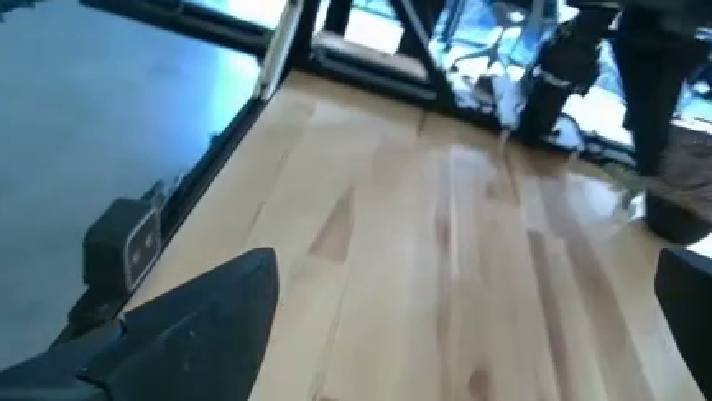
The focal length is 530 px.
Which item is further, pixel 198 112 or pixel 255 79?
pixel 198 112

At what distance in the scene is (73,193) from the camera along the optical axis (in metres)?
1.726

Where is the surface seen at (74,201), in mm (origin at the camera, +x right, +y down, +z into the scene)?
(-825, 0, 1702)

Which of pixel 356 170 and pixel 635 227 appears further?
pixel 635 227

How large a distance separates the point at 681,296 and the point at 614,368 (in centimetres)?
39.3

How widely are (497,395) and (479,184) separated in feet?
0.948

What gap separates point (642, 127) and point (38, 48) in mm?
2645

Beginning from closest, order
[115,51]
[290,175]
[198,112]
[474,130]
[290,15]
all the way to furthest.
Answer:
[290,175]
[290,15]
[474,130]
[198,112]
[115,51]

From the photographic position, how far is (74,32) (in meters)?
2.576

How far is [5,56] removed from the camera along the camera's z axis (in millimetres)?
2268

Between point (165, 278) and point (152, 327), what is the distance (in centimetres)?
35.1

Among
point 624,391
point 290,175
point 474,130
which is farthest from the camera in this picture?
point 474,130

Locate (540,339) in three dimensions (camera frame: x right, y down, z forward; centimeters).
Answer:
(15.6, 11.8, 43.9)

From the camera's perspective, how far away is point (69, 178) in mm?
1775

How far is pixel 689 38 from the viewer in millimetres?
231

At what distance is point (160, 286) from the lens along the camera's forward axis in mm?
398

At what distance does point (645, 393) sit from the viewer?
41.5 centimetres

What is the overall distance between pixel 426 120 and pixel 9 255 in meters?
1.269

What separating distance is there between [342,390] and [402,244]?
0.167 metres

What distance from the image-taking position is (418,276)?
1.534ft

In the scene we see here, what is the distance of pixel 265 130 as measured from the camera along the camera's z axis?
60.0 centimetres

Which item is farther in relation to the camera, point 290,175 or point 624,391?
point 290,175

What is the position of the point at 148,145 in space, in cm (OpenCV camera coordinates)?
(-72.8, -19.9, 200.3)
